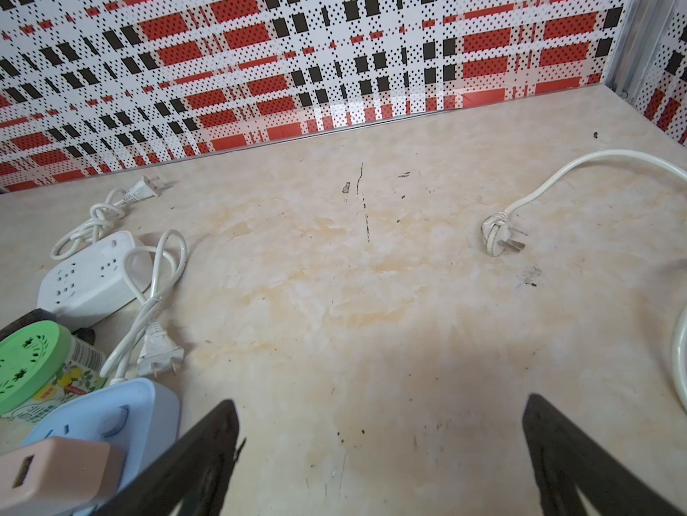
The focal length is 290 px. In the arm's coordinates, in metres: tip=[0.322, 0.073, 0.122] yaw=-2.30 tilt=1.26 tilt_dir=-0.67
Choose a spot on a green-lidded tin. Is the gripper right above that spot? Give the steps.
Green-lidded tin: at (38, 370)
Spot straight below the gripper: (407, 480)
Offset right in the picture ≈ -0.263 m
Offset up in the picture ≈ 0.062 m
Picture right, in the arm's axes = (cos(yaw), sin(yaw)) = (cos(-2.30), sin(-2.30)) = (-0.666, -0.746)
Picture up, in the arm's axes = (-sin(yaw), cos(yaw)) = (0.746, -0.666)
Move = offset right × picture right + offset up × picture up = -0.263 × (-0.666, -0.746) + 0.062 × (0.746, -0.666) = (0.221, 0.155) m
New position = tip + move = (0.322, 0.073) + (0.221, 0.155) = (0.543, 0.228) m
Length of the move = √(0.221² + 0.155²) = 0.270 m
Lined up (within 0.02 m)? 0.270 ≥ 0.02, so no
